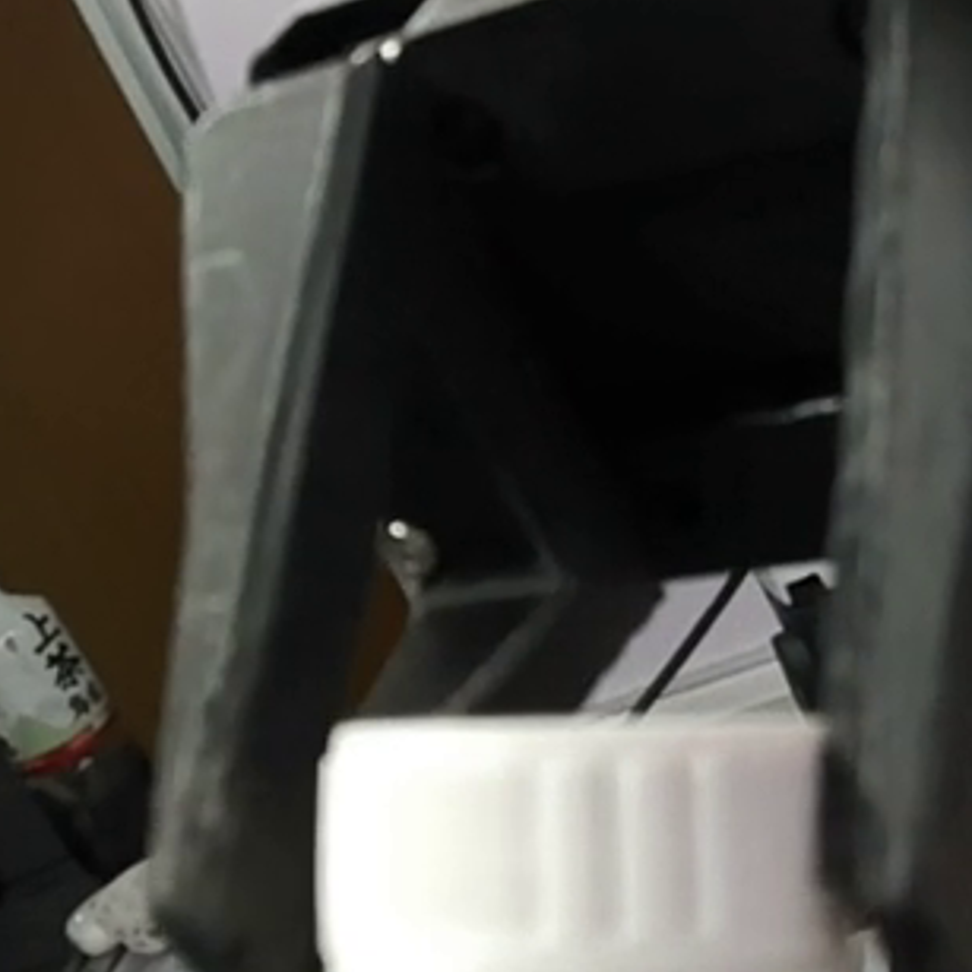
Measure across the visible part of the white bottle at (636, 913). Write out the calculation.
True size ≈ 2.9 cm
Endpoints: (321, 913), (834, 913)
Apparent size = 834 − 321 = 513 px
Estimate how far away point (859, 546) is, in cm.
9.0
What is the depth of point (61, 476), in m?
1.080
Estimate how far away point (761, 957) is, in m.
0.081
